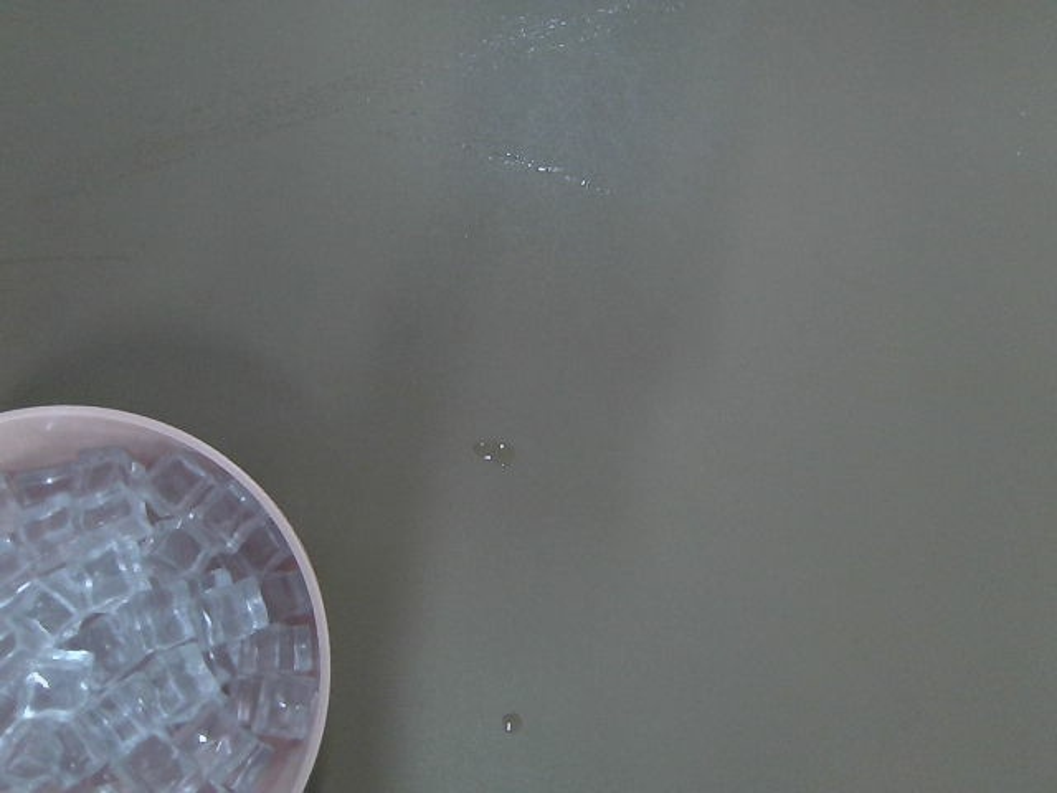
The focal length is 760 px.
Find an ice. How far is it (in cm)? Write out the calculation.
Location: (281, 648)
Edge pixels: (275, 626), (275, 671)
Size in the image = 671 − 626 = 45 px
Actual size ≈ 1.9 cm
Depth = focal length × actual size / size in the image = 760 × 1.9 / 45 = 32.1 cm
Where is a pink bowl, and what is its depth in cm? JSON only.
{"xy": [38, 436], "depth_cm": 30.7}
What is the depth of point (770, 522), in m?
0.400
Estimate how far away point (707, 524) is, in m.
0.398
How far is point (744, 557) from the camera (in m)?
0.397
